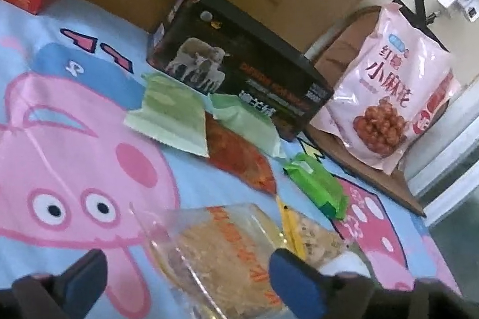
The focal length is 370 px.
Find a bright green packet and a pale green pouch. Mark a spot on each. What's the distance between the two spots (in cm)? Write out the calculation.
Bright green packet: pixel (307, 172), depth ≈ 35.4 cm
Pale green pouch: pixel (240, 118), depth ≈ 34.7 cm
Difference in the image plane ≈ 8.4 cm
Depth difference = 35.4 - 34.7 = 0.7 cm
Distance = sqrt(difference in the image plane^2 + depth difference^2) = sqrt(8.4^2 + 0.7^2) = 8.4 cm
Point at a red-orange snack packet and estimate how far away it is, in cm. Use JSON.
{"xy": [232, 154], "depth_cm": 30.8}
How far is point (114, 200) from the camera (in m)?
0.210
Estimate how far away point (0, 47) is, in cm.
23.7
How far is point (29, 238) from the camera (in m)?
0.160
